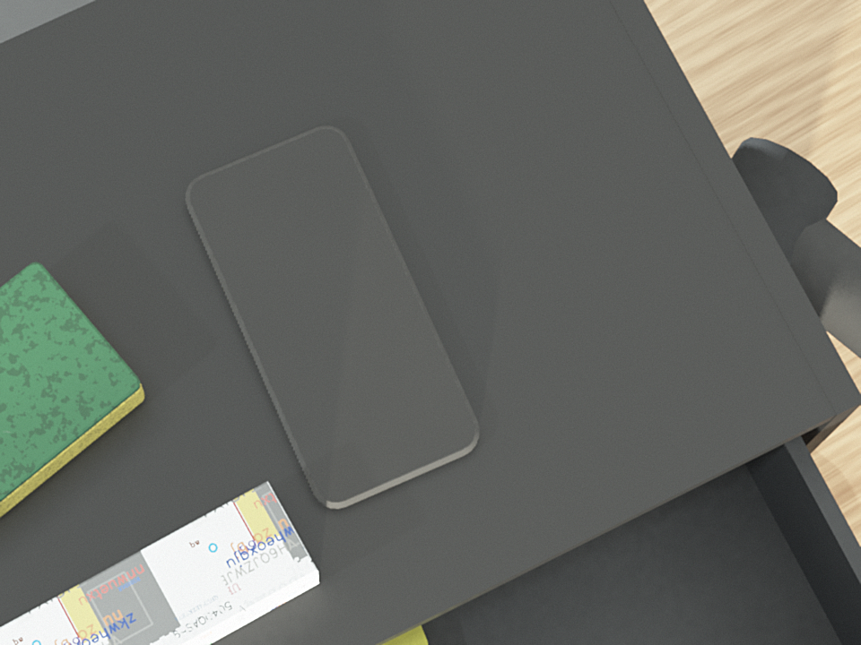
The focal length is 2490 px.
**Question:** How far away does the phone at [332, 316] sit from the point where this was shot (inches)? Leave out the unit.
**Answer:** 41.9

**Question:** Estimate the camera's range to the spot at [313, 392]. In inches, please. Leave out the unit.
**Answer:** 41.5

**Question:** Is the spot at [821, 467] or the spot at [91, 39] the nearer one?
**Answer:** spot at [91, 39]

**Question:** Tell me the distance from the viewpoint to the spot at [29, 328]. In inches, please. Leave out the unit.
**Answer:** 40.8

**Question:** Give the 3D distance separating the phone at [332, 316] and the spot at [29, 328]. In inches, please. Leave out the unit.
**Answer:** 5.1

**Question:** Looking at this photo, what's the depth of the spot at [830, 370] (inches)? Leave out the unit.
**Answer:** 42.3

